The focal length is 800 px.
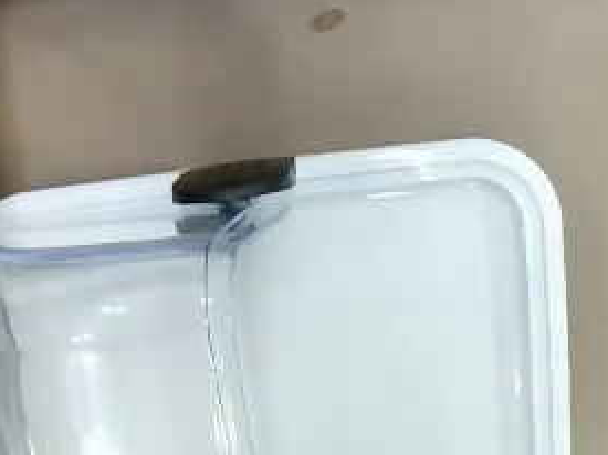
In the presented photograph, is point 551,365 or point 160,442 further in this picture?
point 160,442

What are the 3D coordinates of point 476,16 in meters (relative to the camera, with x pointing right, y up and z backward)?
(0.086, 0.108, -0.391)

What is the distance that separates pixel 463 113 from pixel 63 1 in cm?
21.6

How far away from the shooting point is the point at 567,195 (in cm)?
40.1

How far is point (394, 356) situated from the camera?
16.17 inches

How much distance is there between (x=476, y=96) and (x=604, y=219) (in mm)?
94

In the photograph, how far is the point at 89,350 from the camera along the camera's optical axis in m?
0.418

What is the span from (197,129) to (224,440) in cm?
16.7

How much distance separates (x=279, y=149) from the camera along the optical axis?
40.5 cm

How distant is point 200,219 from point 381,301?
101 mm

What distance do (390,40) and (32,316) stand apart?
0.783 feet

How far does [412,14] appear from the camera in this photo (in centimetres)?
39.2

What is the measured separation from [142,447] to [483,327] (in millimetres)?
196

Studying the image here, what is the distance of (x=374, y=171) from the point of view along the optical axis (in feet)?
1.241

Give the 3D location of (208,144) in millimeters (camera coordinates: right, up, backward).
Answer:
(-49, 43, -406)

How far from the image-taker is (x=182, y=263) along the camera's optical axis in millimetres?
409

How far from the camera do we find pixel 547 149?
39.8cm

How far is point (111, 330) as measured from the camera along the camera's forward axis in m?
0.416

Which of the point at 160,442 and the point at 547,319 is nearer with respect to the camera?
the point at 547,319

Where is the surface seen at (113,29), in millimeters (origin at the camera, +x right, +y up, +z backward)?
(-99, 104, -401)
